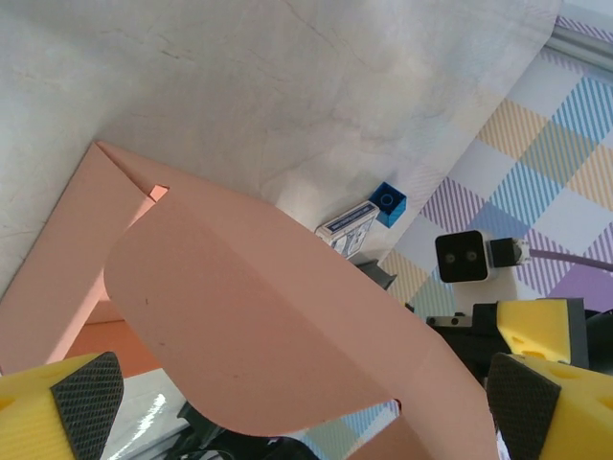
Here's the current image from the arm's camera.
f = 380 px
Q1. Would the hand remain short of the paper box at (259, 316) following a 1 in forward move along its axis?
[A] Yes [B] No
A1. [B] No

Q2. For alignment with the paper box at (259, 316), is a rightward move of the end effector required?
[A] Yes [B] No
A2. [B] No

